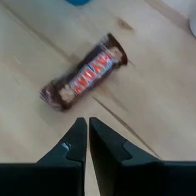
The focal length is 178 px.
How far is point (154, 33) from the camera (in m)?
0.193
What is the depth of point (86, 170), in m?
0.186
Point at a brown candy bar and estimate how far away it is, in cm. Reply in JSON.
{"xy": [84, 70], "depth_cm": 18.0}
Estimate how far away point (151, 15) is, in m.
0.196
